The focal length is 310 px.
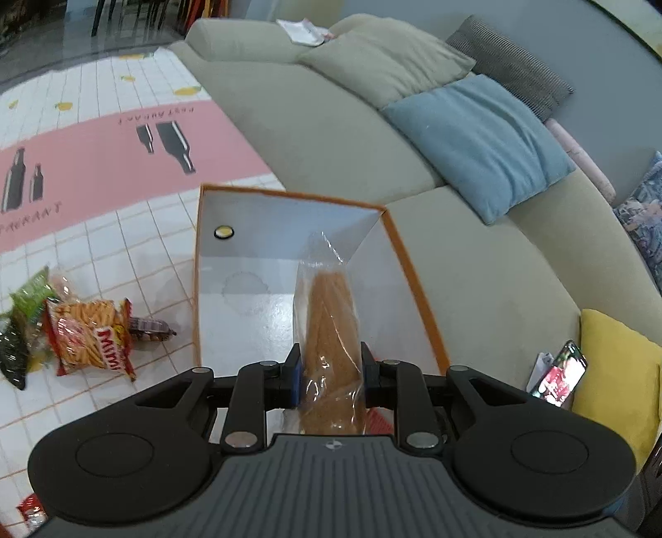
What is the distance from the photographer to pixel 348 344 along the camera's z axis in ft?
0.429

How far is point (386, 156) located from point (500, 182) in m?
0.284

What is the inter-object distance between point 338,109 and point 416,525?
2.766ft

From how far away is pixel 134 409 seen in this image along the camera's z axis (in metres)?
0.062

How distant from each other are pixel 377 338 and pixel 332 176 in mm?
325

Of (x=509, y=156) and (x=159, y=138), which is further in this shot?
(x=509, y=156)

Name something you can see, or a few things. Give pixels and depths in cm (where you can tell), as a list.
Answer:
- tiled floor mat (104,166): 36.0 cm
- grey-green sofa (331,137): 63.2 cm
- phone (559,377): 38.5 cm
- blue cushion (480,141): 65.7 cm
- open box (397,248): 33.2 cm
- clear-wrapped brown biscuit pack (331,352)

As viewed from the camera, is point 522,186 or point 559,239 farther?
point 559,239

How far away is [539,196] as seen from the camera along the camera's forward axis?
749mm

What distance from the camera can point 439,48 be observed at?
2.537ft

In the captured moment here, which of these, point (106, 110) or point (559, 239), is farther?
point (559, 239)

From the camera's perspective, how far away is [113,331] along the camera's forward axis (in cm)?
21.6

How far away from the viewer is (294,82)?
0.761 metres

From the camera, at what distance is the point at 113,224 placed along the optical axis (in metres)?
0.320

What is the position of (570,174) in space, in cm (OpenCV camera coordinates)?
(71.8, -31.1, 69.0)

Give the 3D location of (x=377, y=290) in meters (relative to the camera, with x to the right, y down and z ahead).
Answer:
(0.054, 0.016, 0.367)

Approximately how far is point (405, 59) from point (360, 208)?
2.557 ft

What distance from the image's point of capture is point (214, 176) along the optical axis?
0.437 meters
